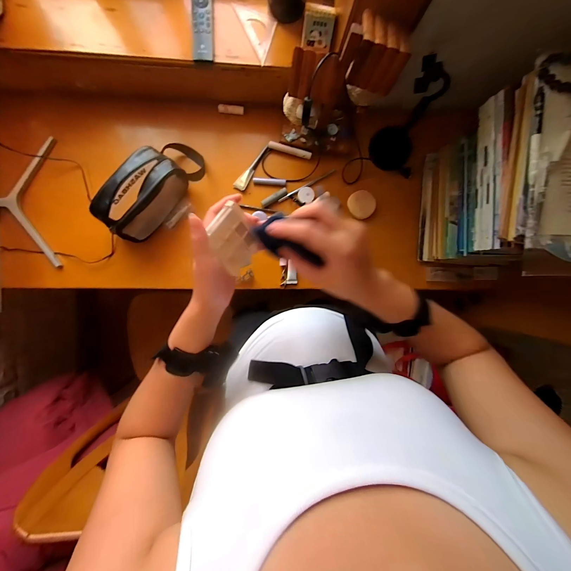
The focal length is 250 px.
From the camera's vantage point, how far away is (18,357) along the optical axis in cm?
94.9

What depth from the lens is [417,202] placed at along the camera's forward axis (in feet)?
2.236

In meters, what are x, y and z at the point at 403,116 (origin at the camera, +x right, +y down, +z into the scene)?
(0.269, -0.388, 0.575)

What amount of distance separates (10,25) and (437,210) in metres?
1.008

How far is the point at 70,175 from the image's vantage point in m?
0.652

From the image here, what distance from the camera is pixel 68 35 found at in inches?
20.33

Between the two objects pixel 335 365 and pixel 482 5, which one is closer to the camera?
pixel 335 365

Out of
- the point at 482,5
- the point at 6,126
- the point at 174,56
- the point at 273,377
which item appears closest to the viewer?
the point at 273,377

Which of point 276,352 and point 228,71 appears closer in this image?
point 276,352

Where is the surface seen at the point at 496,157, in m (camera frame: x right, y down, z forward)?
(0.395, -0.240, 0.471)

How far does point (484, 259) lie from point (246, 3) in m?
0.863

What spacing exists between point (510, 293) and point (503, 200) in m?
0.339

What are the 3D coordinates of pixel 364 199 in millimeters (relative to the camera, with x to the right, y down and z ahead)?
(214, -234, 682)

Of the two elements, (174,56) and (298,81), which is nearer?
(298,81)

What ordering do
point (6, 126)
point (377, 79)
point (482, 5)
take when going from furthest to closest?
point (6, 126), point (482, 5), point (377, 79)

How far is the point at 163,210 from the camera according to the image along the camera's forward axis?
25.34 inches

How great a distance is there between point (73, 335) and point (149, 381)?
1179 millimetres

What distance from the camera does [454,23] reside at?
554 mm

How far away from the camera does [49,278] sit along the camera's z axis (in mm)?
632

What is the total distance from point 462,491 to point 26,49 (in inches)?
37.58

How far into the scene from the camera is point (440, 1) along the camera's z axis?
412mm

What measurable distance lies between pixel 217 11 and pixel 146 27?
0.224 meters

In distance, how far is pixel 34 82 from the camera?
1.821ft
